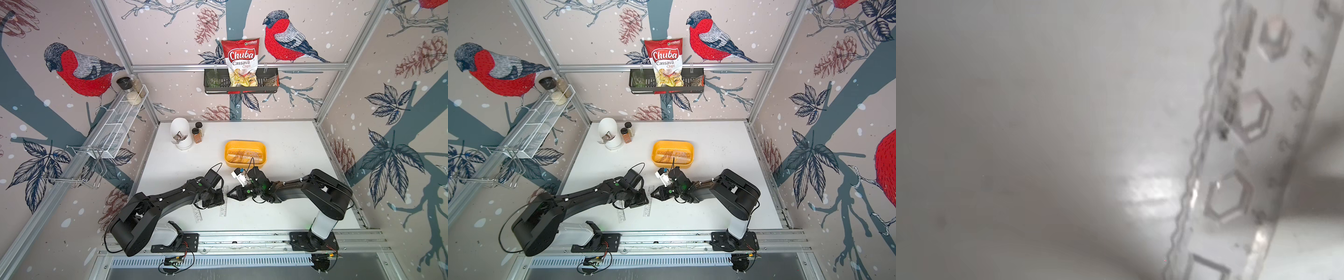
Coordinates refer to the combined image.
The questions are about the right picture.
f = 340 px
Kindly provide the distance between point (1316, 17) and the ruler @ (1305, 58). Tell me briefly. Estimated: 0.9 centimetres.
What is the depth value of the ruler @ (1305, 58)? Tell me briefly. 7.9 centimetres.
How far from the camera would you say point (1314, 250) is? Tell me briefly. About 10.4 centimetres from the camera.
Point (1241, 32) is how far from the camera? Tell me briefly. Around 7.2 centimetres.
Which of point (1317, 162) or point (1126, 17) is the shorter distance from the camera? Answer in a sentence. Pretty sure it's point (1126, 17).
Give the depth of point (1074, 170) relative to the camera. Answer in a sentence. The camera is 7.3 centimetres from point (1074, 170).
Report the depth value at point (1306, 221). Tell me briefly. Somewhere near 9.8 centimetres.
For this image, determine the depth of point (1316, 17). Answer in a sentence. The depth is 7.6 centimetres.
